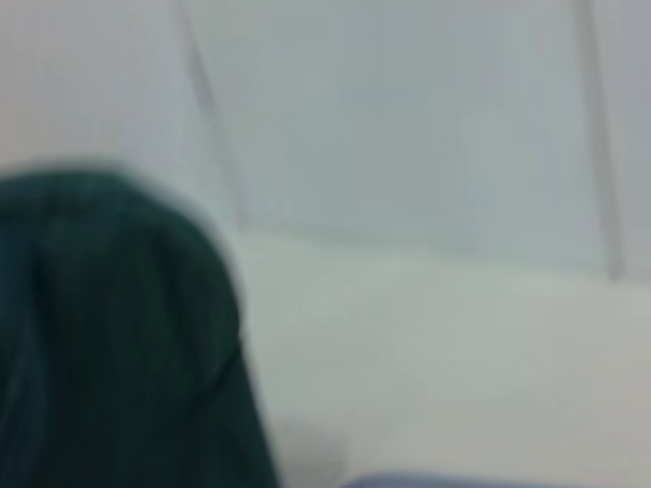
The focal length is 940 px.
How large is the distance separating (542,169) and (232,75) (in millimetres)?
296

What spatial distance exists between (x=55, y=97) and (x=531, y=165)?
611 mm

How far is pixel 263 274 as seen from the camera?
72.9cm

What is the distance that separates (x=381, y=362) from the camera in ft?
1.821

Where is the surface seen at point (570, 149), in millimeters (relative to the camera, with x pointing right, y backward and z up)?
(141, -549, 54)

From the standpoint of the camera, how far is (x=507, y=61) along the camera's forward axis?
0.553m

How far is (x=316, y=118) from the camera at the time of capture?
710 mm

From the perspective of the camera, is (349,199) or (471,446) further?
(349,199)

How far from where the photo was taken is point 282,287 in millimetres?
697

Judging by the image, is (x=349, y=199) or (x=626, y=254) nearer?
(x=626, y=254)

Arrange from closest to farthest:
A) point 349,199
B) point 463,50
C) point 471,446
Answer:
point 471,446 → point 463,50 → point 349,199

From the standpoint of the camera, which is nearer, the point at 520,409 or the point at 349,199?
the point at 520,409

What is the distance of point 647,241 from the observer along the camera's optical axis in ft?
1.759

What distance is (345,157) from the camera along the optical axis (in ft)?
2.322

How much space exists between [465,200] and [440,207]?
0.027m

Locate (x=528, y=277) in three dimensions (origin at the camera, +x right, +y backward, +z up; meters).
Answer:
(0.131, -0.611, -0.022)

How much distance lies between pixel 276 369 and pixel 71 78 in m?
0.513

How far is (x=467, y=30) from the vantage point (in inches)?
22.29

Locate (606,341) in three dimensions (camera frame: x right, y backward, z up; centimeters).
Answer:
(15.0, -50.3, -5.2)

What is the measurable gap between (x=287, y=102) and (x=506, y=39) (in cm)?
22.3

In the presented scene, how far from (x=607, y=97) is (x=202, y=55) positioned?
0.374m

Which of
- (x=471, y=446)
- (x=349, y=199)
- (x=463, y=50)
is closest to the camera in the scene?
(x=471, y=446)

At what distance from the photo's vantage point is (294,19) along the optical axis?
677mm
